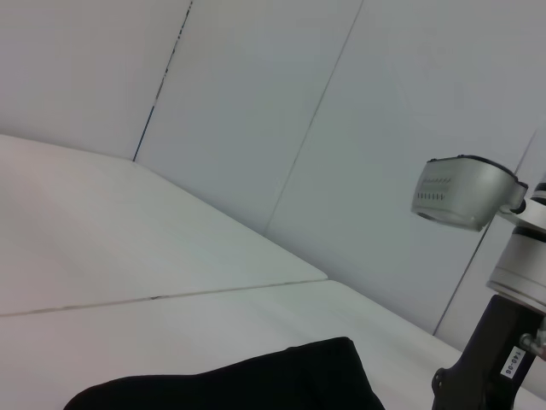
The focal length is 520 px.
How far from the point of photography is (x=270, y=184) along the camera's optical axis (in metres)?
1.048

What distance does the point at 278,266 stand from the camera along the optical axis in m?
0.874

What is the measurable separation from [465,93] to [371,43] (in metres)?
0.197

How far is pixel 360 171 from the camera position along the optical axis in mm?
965

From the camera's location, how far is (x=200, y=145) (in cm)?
112.6

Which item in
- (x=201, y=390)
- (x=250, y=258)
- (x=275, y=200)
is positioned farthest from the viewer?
(x=275, y=200)

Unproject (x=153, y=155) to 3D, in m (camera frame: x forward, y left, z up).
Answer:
(1.177, 0.256, 0.118)

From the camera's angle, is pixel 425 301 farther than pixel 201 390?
Yes

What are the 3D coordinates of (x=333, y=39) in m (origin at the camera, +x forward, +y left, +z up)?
(1.004, -0.128, 0.324)

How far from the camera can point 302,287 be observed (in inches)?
32.36

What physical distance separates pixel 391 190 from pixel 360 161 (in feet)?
0.266

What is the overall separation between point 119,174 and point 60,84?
7.95 inches

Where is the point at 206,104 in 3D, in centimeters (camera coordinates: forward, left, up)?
(112.4, 13.1, 22.4)

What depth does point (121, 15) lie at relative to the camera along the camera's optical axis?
103.9cm

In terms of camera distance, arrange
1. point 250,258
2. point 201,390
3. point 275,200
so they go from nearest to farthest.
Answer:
point 201,390 < point 250,258 < point 275,200

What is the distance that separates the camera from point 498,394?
387 millimetres

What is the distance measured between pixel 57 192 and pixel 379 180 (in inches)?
21.33

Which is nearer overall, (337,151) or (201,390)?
(201,390)

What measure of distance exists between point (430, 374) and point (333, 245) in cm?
33.8

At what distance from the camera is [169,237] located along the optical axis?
2.556 feet

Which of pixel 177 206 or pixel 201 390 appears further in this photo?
pixel 177 206

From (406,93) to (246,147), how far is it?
33.5 centimetres

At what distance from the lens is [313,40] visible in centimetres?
102.3
